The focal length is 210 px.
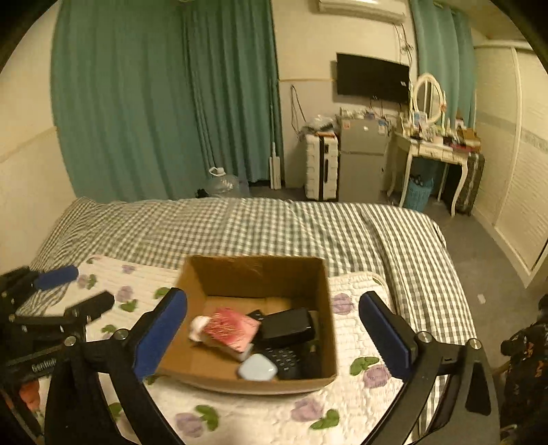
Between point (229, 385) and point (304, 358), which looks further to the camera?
point (304, 358)

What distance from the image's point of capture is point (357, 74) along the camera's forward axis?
1.45 m

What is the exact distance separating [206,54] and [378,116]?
6.126ft

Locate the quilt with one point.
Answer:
(260, 414)

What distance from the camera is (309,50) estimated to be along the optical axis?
1.45m

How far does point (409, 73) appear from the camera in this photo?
1.30 m

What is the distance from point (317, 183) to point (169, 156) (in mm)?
1352

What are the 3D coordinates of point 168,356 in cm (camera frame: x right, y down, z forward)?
(-14.8, 17.7, 23.0)

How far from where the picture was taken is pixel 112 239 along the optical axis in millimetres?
494

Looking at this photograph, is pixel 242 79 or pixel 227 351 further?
pixel 242 79

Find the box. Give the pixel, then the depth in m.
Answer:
(253, 274), 0.347 m

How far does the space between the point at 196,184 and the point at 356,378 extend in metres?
2.27

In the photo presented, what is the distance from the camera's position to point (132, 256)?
0.46 metres

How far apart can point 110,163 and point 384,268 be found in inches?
60.79

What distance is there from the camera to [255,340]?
0.29 metres

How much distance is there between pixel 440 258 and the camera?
389 millimetres

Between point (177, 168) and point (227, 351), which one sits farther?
point (177, 168)

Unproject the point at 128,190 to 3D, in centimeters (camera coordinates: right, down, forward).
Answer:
(-104.0, -27.7, 124.0)

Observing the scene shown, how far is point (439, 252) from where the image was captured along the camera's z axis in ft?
1.32
